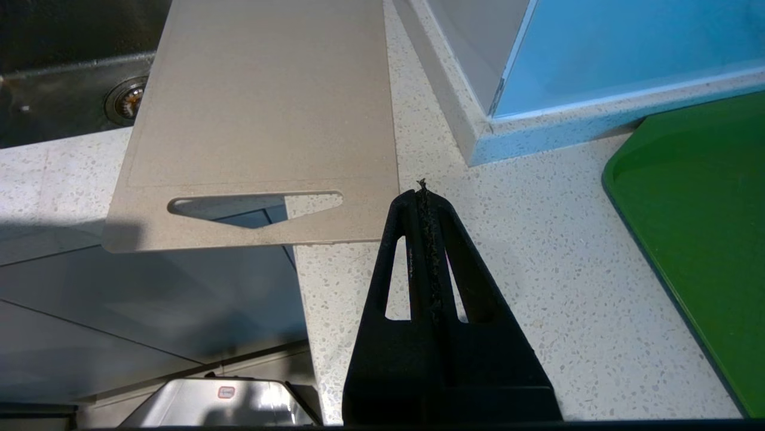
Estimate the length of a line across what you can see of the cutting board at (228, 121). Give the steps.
Physical size ≈ 25.5 cm
Opposite edges: (134, 126), (391, 115)
Size in pixels = √((391 − 134)² + (126 − 115)²) = 257 px
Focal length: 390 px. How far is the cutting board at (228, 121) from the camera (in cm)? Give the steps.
Depth = focal length × physical size / size in pixels = 390 × 25.5 / 257 = 38.7 cm
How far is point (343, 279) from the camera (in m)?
0.31
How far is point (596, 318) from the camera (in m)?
0.30
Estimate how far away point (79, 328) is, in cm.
57.8
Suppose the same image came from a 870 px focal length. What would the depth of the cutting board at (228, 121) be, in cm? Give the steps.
Depth = focal length × physical size / size in pixels = 870 × 25.5 / 257 = 86.3 cm
